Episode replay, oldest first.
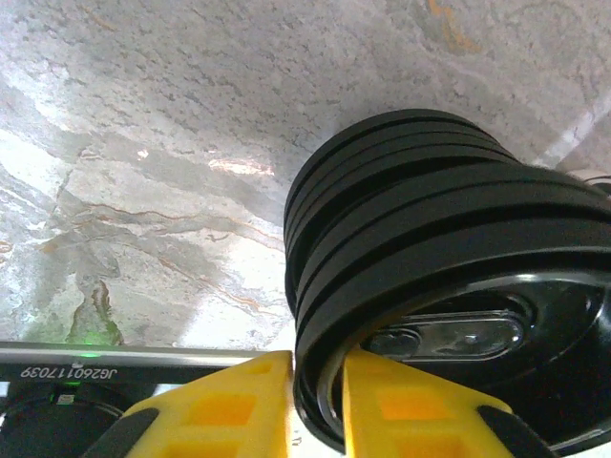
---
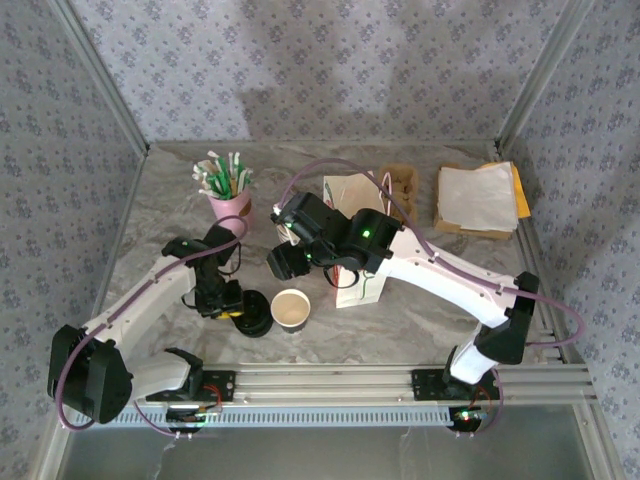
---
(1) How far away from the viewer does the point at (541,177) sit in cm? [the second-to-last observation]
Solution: 6.9 centimeters
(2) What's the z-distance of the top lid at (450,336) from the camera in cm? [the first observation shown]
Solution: 10.3 centimeters
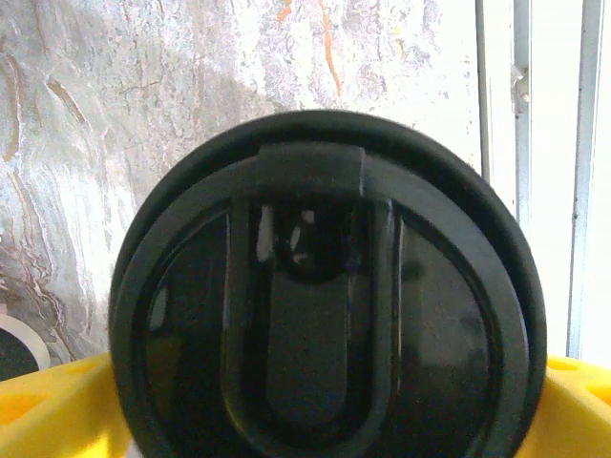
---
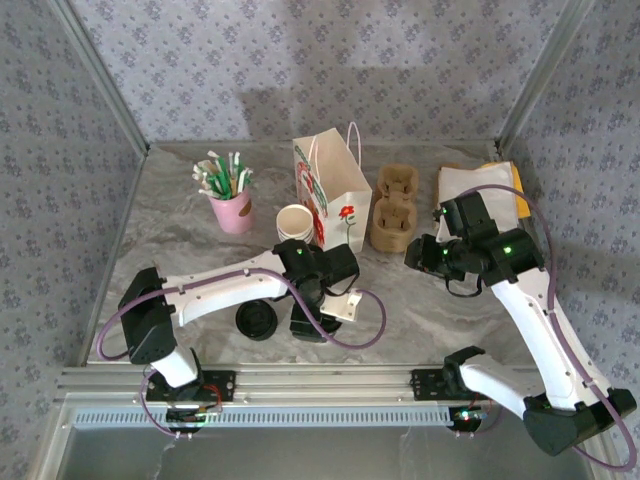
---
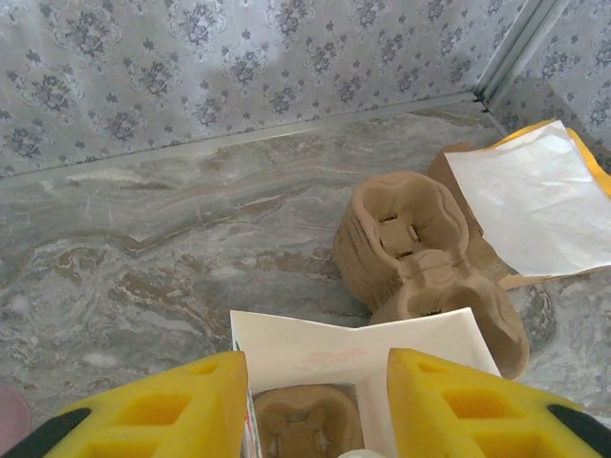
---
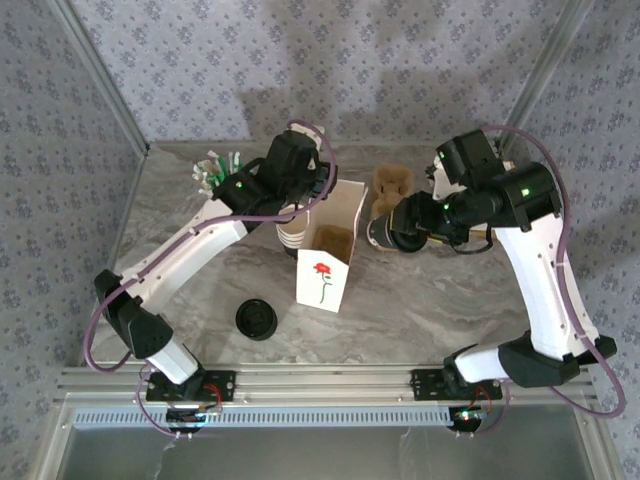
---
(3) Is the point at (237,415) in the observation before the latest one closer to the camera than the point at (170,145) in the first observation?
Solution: Yes
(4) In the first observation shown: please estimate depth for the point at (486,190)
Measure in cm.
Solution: 6.8 centimeters
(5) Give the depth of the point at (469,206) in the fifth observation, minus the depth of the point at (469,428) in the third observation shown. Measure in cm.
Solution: 42.0 centimeters
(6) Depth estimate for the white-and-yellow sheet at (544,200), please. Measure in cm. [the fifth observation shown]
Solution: 52.2 centimeters
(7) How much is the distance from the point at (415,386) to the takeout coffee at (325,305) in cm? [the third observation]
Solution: 2.3 centimeters
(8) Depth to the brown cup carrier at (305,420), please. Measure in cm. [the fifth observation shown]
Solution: 35.4 centimeters
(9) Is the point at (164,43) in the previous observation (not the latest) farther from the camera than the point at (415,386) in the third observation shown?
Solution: Yes
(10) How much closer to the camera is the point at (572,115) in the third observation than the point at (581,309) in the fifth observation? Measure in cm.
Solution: 31.7 centimeters
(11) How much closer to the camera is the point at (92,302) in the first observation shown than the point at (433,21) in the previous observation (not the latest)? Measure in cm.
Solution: 38.7 centimeters
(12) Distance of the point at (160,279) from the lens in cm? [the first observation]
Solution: 17.3 centimeters
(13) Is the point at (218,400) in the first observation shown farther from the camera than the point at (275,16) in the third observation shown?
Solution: No
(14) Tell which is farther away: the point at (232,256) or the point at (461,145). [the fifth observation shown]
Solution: The point at (461,145)
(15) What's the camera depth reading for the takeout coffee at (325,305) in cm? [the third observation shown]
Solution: 6.7 centimeters
